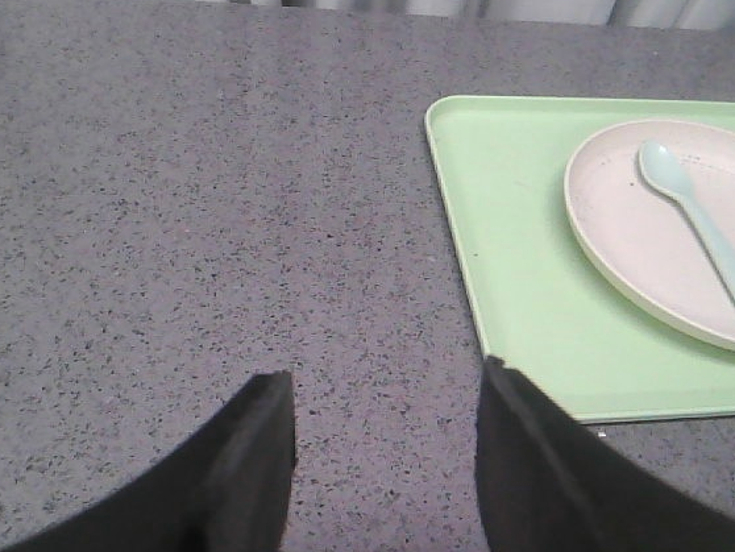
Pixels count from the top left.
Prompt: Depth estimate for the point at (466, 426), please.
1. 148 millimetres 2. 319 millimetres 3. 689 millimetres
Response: 2

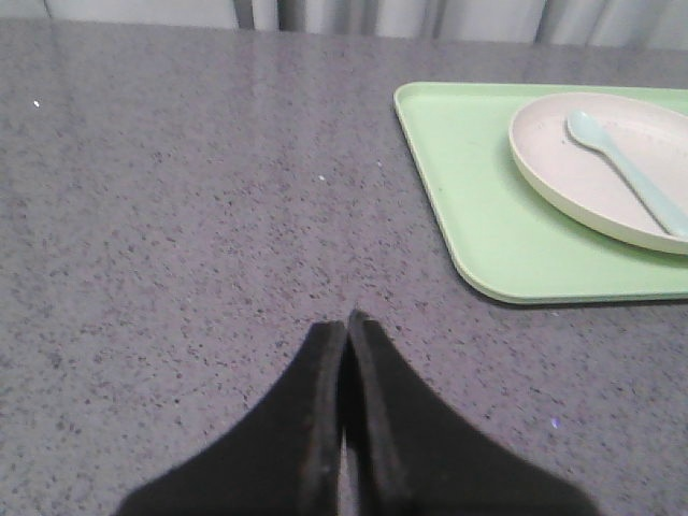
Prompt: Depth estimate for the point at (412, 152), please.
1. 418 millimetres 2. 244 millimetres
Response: 1

